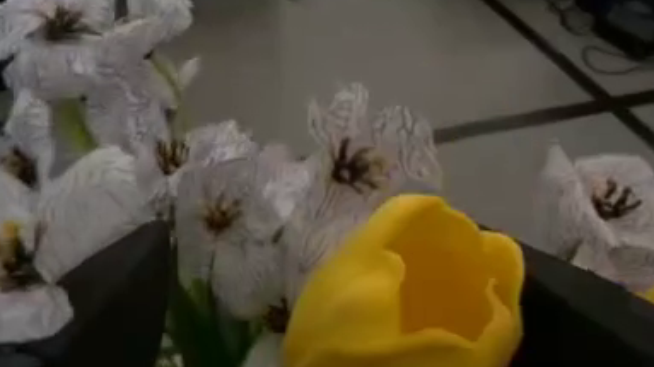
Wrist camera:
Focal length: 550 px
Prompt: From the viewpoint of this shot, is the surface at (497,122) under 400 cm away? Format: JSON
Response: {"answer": true}

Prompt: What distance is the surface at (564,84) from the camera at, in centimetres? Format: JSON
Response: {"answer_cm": 225.4}

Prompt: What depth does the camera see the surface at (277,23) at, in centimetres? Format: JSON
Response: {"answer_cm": 251.0}

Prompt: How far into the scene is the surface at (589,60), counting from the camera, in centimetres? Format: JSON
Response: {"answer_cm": 238.2}

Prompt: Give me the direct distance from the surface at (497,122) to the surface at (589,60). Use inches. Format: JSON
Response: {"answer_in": 25.1}

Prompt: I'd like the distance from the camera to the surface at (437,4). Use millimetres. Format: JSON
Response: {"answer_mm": 2689}

